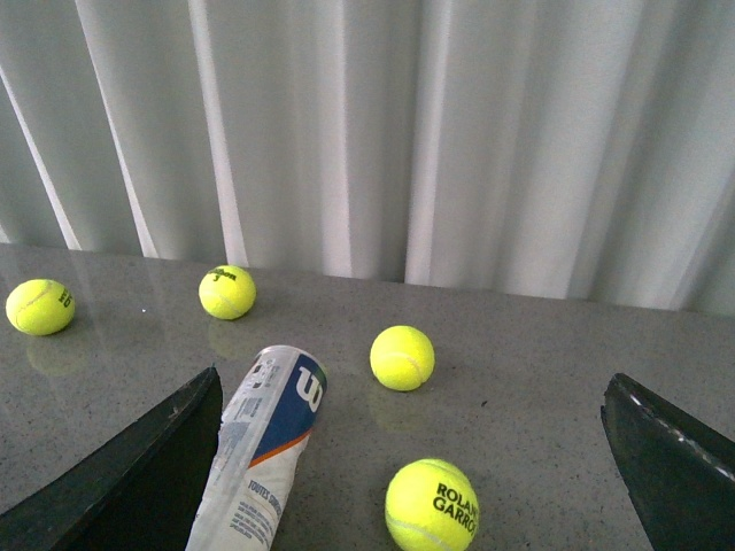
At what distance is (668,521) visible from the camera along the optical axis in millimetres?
81

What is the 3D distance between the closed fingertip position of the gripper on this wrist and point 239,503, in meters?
0.25

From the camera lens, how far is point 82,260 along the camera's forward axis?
722 millimetres

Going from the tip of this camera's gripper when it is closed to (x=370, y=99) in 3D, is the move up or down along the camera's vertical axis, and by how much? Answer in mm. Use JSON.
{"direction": "up", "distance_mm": 244}

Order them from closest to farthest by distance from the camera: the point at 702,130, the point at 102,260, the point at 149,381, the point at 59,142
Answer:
the point at 149,381
the point at 702,130
the point at 59,142
the point at 102,260

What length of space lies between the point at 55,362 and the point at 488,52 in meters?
0.61

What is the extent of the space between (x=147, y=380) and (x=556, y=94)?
1.857 ft

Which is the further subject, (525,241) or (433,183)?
(525,241)

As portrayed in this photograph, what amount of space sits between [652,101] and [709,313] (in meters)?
0.32

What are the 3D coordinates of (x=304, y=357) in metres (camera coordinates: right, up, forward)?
(-0.057, -0.069, 0.415)

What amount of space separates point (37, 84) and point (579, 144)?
708 mm

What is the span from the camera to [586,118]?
0.53 metres

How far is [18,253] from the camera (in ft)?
2.42

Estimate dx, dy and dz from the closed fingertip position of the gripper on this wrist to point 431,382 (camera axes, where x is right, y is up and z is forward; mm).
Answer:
(62, -90, 403)

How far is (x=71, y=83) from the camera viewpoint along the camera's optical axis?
0.61 meters

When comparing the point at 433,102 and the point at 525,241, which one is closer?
the point at 433,102

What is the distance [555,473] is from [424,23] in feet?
1.60

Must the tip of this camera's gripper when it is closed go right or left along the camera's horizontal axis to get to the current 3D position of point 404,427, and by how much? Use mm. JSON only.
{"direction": "right", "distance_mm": 28}

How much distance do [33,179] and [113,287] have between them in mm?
230

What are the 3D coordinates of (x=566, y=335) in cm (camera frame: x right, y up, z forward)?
(25.6, -7.1, 58.7)

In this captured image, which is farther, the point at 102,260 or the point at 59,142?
the point at 102,260

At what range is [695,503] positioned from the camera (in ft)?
0.25

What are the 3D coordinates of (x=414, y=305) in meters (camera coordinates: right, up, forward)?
(0.064, -0.035, 0.638)

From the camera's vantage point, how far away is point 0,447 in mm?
413

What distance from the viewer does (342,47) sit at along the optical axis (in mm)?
517

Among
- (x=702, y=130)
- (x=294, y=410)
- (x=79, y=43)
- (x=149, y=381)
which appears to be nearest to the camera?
(x=294, y=410)

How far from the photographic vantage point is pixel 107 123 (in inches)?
24.85
